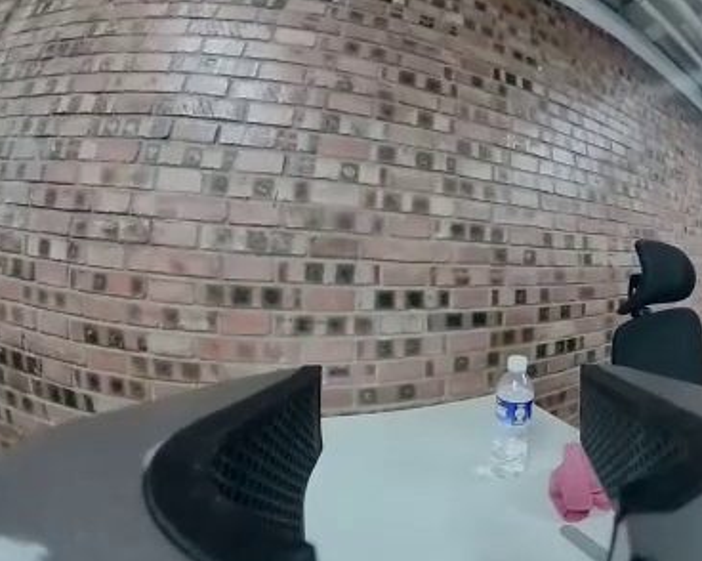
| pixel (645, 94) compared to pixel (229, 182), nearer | Pixel (229, 182) |
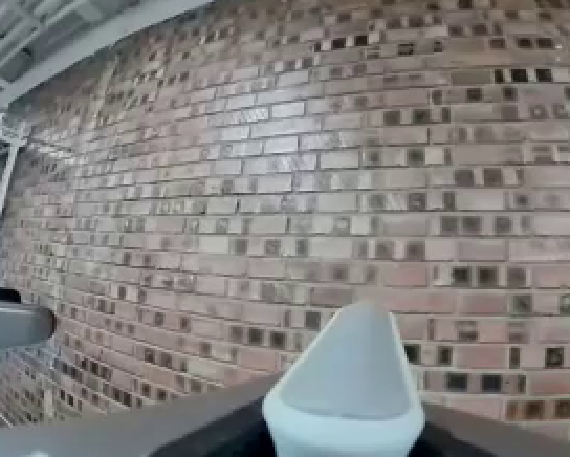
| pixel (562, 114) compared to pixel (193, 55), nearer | Pixel (562, 114) |
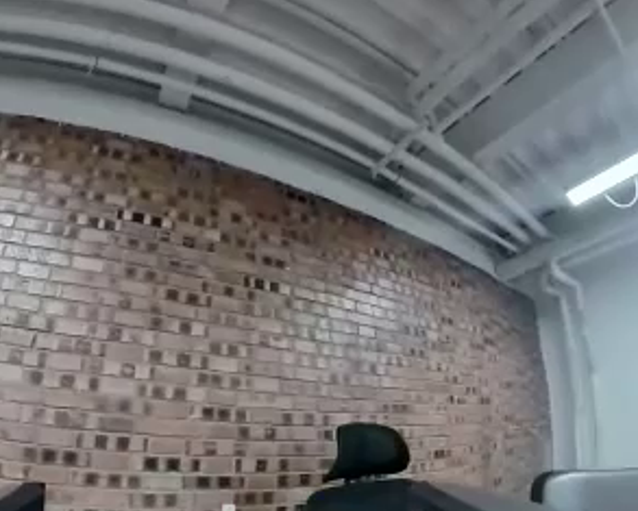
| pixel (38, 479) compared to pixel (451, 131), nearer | Pixel (38, 479) |
